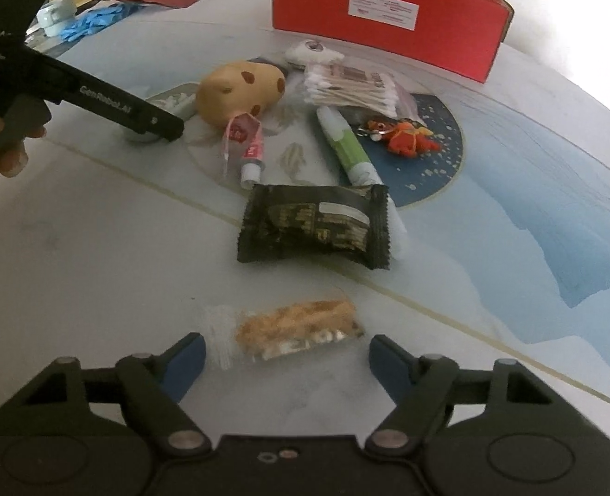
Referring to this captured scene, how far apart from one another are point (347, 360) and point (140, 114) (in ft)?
0.626

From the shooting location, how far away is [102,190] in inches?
8.44

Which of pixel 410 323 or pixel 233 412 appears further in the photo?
pixel 410 323

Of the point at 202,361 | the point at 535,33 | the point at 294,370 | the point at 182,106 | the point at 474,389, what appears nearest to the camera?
the point at 474,389

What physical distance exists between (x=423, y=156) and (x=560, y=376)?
0.185 metres

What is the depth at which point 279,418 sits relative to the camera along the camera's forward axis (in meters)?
0.141

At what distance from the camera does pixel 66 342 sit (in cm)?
15.1

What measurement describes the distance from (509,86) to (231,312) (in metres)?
0.426

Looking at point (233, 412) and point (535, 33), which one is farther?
point (535, 33)

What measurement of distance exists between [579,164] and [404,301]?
0.942 ft

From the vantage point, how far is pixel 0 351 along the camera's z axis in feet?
0.463

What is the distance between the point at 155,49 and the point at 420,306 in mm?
420

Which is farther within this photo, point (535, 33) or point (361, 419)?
point (535, 33)

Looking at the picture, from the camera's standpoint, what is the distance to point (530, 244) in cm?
20.7

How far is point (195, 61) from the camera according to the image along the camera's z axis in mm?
331

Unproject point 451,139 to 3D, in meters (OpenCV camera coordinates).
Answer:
(0.126, -0.092, 0.266)

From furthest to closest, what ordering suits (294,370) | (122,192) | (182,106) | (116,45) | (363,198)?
(116,45)
(182,106)
(122,192)
(363,198)
(294,370)

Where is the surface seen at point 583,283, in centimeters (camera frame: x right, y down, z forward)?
(20.5, 2.3, 19.1)

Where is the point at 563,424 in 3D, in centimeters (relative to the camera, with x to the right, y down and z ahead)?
(5.5, 3.6, 5.0)

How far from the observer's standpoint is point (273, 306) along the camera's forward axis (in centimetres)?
17.3

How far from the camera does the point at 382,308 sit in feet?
0.577

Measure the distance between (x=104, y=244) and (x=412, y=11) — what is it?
37.9cm

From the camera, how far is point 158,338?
159mm
